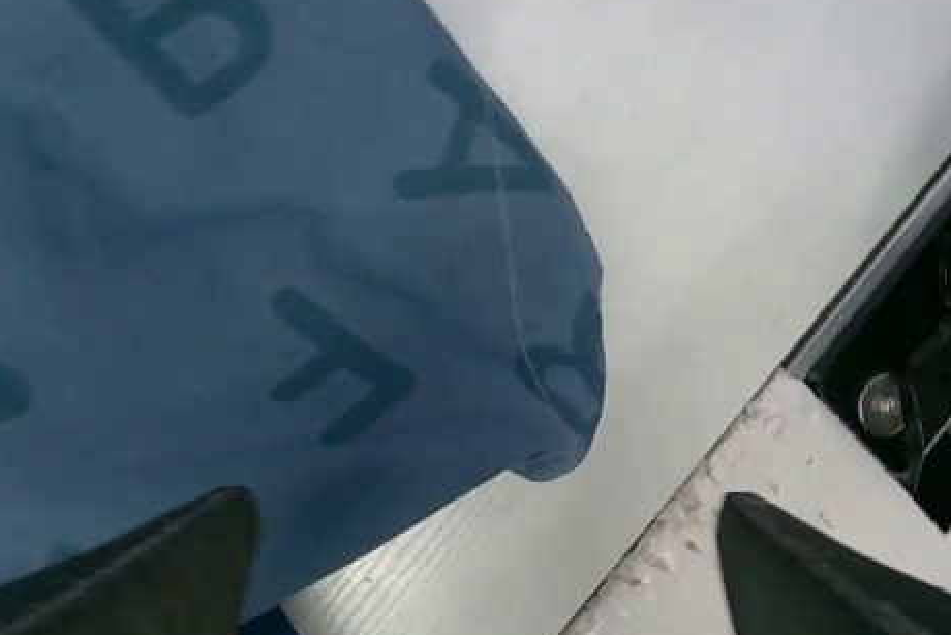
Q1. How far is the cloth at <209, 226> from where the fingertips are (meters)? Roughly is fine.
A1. 0.18 m

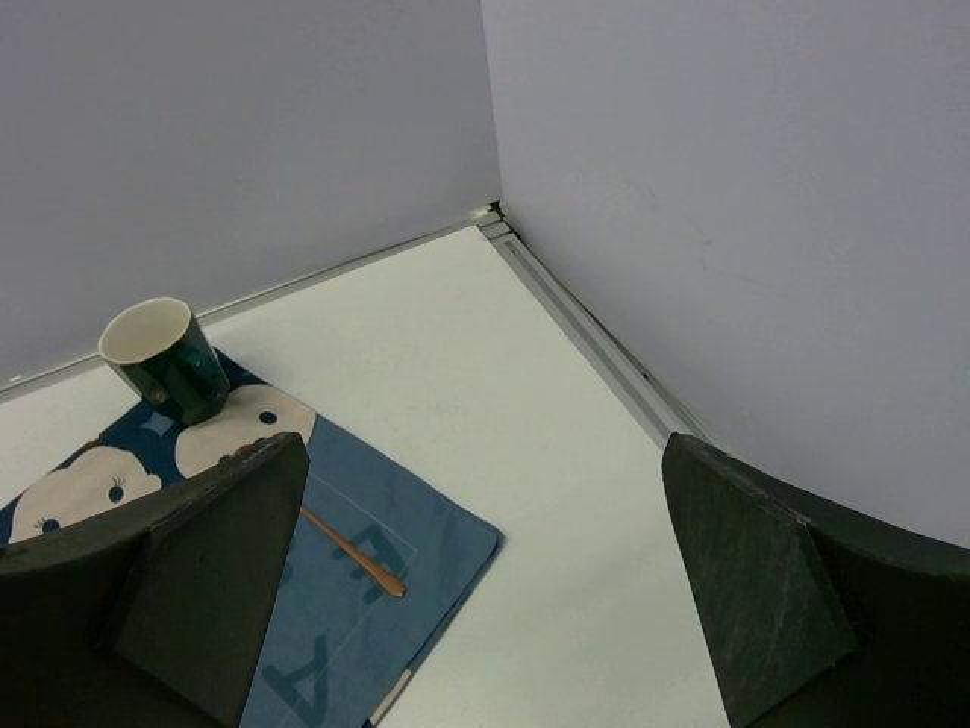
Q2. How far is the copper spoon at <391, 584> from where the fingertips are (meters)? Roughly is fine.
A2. 0.35 m

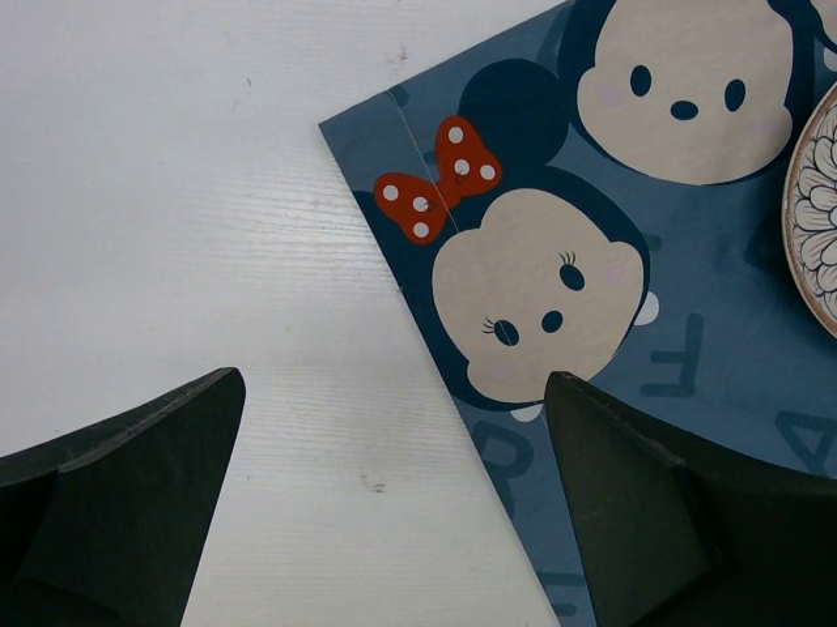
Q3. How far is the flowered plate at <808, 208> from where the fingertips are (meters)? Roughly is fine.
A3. 0.32 m

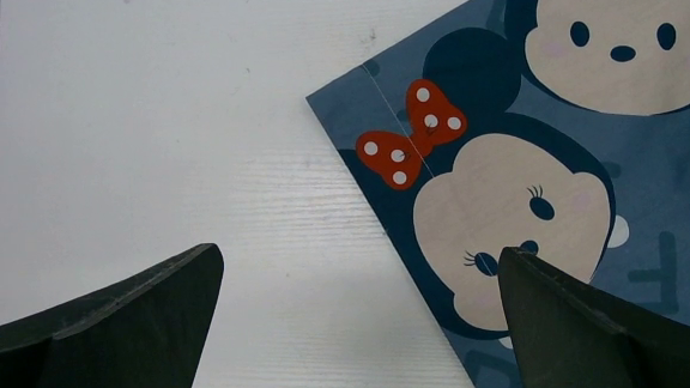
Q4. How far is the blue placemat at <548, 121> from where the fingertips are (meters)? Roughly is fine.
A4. 0.23 m

